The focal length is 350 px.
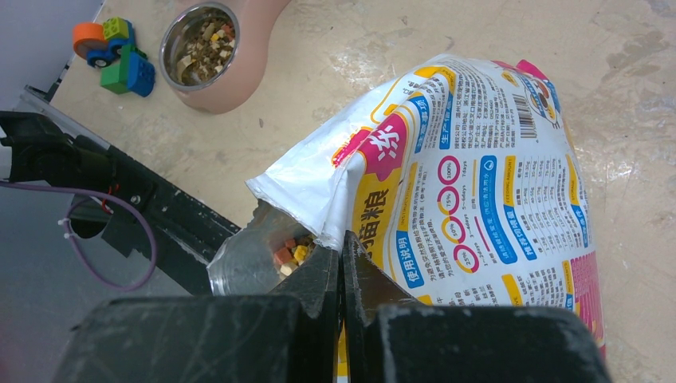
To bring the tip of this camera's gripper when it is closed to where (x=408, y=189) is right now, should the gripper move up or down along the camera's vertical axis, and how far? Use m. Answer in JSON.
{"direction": "up", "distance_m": 0.030}

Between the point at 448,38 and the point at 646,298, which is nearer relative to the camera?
the point at 646,298

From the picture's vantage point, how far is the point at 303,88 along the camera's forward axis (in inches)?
18.92

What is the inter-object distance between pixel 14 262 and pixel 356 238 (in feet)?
2.400

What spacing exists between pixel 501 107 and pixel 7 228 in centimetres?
79.9

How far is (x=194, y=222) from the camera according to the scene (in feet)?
1.617

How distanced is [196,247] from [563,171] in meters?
0.444

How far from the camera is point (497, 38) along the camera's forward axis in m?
0.414

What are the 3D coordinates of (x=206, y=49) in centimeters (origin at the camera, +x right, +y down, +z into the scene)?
(-20.4, -21.6, 50.5)

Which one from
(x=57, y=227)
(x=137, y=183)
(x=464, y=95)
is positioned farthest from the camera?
(x=57, y=227)

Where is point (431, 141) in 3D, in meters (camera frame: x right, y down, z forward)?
(0.049, -0.031, 0.194)

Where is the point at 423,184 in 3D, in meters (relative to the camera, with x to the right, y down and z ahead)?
(0.044, -0.007, 0.195)

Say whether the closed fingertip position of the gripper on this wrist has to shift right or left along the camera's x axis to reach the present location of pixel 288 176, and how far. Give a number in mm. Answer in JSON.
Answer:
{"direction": "left", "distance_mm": 31}

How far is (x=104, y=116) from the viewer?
0.588m

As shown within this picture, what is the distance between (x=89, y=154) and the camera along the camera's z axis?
19.60 inches

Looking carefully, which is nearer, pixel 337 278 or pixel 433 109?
pixel 337 278

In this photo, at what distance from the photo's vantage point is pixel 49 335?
53.2 cm

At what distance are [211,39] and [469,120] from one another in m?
0.433

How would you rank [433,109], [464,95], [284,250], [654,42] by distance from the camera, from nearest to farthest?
[433,109], [464,95], [284,250], [654,42]

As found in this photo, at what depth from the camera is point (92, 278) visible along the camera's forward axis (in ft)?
1.723

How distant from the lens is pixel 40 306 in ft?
1.798

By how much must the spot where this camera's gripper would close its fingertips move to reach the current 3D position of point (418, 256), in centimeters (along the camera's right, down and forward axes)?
(4.3, 0.7, 4.5)

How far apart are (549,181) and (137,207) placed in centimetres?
53.3

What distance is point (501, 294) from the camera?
0.210m

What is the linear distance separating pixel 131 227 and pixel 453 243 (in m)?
0.500

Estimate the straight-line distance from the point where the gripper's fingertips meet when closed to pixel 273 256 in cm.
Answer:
19.0

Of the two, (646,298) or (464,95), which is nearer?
(464,95)
